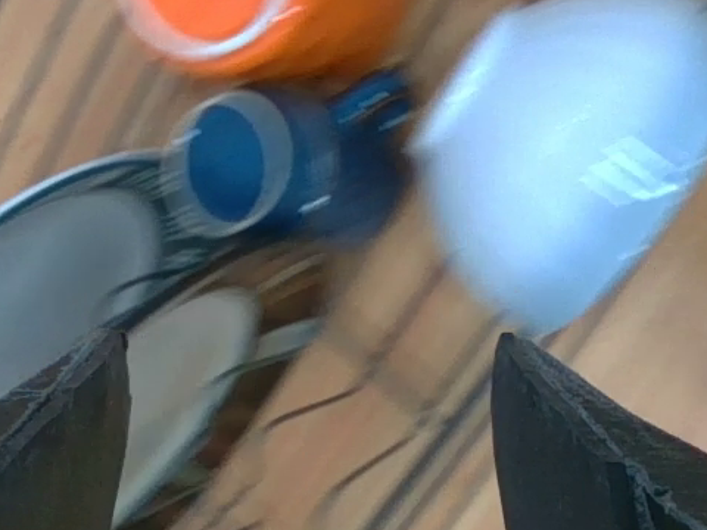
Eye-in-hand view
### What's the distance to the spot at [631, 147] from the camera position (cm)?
About 27.2 cm.

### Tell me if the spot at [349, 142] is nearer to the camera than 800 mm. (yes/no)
Yes.

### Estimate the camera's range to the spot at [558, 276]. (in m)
About 0.279 m.

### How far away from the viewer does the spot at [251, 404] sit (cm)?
About 43.7 cm.

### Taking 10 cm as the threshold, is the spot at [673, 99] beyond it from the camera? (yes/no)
Yes.

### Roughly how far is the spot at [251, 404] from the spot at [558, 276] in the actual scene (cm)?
About 20.0 cm.

